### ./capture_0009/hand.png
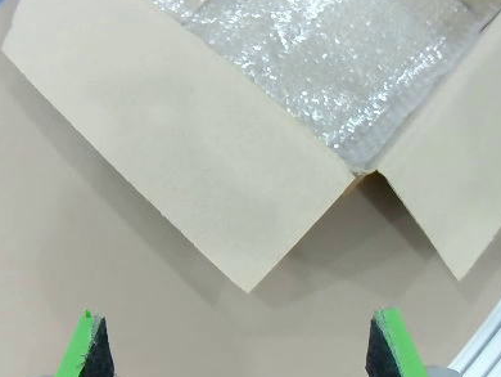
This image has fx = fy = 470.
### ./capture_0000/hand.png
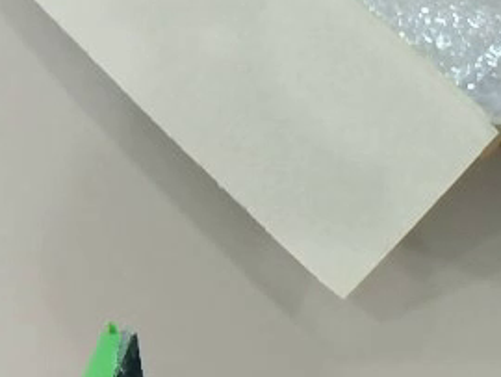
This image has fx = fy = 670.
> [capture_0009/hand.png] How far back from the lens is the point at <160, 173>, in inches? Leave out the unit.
13.9
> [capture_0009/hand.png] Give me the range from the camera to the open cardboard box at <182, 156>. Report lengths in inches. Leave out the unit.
13.5
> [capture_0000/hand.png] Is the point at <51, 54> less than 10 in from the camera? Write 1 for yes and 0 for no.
0
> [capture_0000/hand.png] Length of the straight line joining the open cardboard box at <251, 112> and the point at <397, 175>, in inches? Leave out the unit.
3.3
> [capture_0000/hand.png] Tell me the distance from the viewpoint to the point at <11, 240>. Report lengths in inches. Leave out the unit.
17.1
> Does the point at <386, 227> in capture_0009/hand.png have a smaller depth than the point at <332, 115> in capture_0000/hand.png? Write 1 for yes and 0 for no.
0
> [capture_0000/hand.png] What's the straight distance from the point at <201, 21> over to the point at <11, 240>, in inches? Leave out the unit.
7.9
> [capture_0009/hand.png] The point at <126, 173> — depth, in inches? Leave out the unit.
14.3
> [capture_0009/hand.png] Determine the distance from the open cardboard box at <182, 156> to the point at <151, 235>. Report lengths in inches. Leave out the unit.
3.8
